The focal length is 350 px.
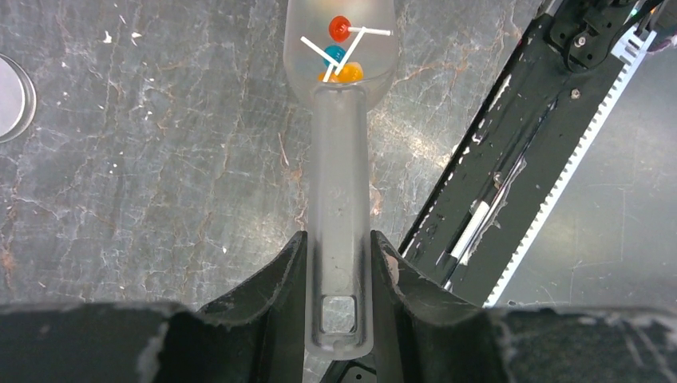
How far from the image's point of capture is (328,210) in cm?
13.4

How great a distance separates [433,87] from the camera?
1.195 feet

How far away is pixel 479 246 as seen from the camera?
1.267 feet

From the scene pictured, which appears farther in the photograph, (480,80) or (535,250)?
(535,250)

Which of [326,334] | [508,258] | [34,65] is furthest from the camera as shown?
[508,258]

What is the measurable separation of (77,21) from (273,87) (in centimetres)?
18.4

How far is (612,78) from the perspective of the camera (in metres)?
0.387

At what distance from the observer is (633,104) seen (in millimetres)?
395

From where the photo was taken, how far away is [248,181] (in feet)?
1.145

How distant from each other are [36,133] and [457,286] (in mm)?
449

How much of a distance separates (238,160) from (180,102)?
0.255 ft

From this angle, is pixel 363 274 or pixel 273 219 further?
pixel 273 219

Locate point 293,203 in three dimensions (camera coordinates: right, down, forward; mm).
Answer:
(-52, 12, 357)

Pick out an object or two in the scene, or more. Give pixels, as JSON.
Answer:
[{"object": "clear plastic scoop", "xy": [338, 160]}]

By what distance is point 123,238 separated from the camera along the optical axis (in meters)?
0.338

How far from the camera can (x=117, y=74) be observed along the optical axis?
0.323 metres

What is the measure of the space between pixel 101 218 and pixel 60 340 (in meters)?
0.367

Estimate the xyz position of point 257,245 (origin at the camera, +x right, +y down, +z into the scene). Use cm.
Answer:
(-8.9, 5.4, 35.7)
